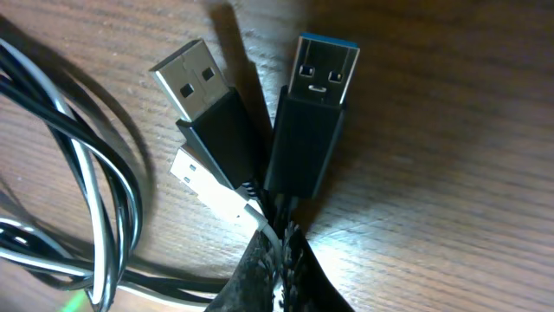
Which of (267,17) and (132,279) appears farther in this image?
(132,279)

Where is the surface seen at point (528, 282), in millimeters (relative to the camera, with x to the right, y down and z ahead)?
(73, 37, 80)

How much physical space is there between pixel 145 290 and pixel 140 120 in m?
0.09

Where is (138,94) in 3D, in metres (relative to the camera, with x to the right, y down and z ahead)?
(-0.039, -0.017, 0.081)

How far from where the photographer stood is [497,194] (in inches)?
2.68

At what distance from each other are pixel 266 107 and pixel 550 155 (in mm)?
64

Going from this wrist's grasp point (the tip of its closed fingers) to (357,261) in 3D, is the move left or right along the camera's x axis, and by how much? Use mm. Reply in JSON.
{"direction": "right", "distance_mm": 28}

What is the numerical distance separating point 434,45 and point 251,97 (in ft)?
0.14

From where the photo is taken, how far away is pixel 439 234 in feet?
0.26

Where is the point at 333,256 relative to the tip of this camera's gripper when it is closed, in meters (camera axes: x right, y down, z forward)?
(0.020, 0.000, 0.001)

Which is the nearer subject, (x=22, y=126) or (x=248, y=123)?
(x=248, y=123)

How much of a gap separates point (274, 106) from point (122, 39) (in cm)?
4.3

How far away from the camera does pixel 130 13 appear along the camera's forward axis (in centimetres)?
6.8

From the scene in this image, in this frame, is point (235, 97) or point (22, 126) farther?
point (22, 126)

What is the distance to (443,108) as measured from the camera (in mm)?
61

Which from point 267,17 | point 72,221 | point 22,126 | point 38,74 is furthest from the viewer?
point 72,221

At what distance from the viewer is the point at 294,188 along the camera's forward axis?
70 millimetres

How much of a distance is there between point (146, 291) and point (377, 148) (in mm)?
126

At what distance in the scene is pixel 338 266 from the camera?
9.8 centimetres

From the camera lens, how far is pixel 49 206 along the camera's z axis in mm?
130

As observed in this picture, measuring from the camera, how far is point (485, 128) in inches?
2.39

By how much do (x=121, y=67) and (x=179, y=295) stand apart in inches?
4.23

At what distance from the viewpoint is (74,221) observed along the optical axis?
131 mm

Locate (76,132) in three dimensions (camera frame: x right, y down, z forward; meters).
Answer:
(-0.059, -0.007, 0.083)

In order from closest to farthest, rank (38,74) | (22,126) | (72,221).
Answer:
1. (38,74)
2. (22,126)
3. (72,221)

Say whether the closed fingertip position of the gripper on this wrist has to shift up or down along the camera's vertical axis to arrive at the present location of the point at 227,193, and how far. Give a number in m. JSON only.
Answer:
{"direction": "up", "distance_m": 0.024}

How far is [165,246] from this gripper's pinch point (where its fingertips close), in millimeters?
54
